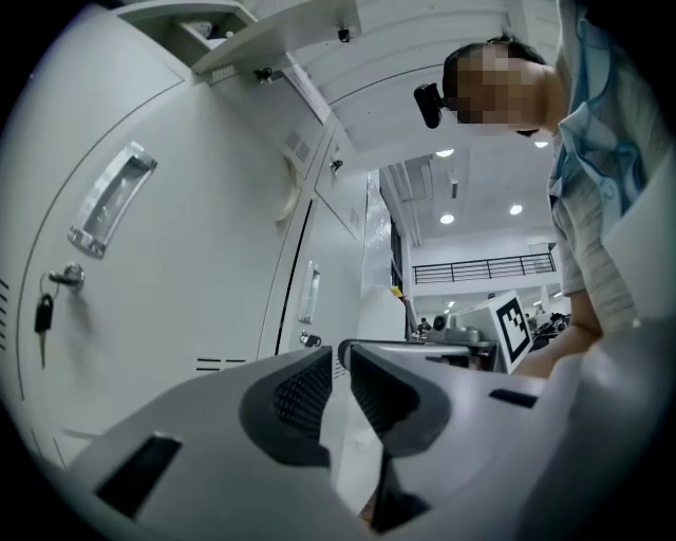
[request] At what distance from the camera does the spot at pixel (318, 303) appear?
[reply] Its depth is about 30.8 cm.
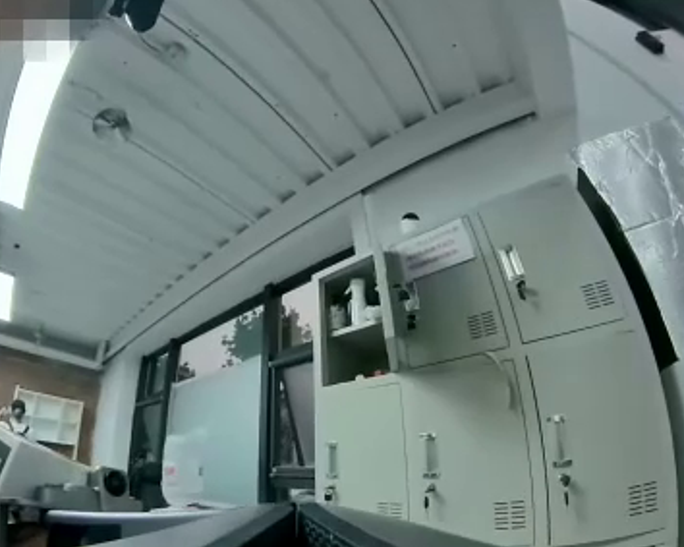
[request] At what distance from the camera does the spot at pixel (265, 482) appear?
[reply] Its depth is about 150.9 cm.
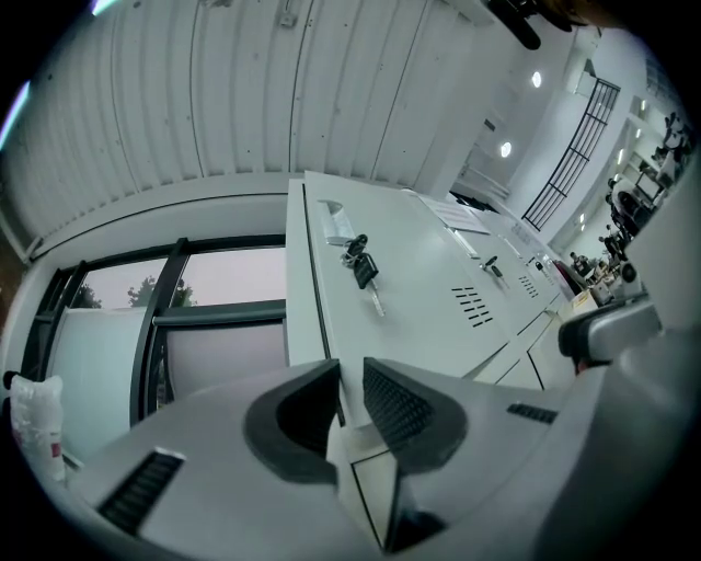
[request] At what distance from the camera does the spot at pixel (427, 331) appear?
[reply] Its depth is about 16.9 cm.
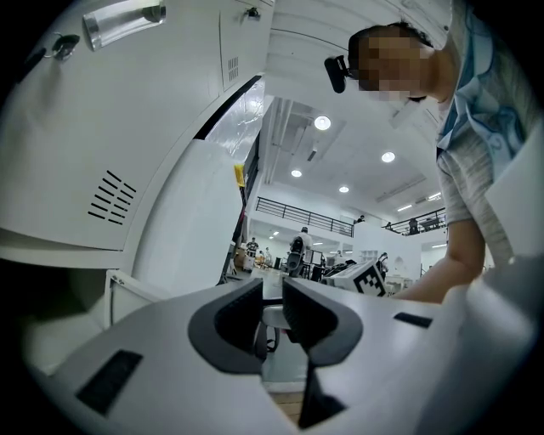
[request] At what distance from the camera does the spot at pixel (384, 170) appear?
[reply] Its depth is about 401.6 cm.
